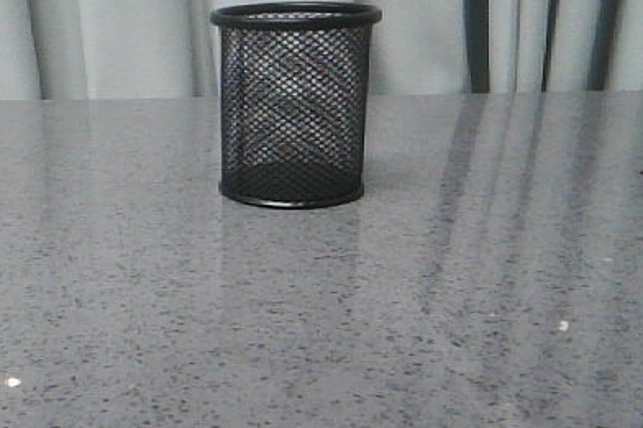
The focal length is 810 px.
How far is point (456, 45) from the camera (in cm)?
72.3
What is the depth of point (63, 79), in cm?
74.3
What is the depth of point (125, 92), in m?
0.703
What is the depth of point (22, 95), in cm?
70.3
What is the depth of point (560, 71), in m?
0.726
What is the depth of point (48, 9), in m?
0.724
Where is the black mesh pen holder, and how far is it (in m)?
(296, 107), 0.404 m
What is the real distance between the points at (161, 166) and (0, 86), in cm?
15.5
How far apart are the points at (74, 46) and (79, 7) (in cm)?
3.7
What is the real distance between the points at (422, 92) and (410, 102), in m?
0.013
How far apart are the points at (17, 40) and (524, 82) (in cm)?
44.5
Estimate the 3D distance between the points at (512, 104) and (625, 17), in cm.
12.2
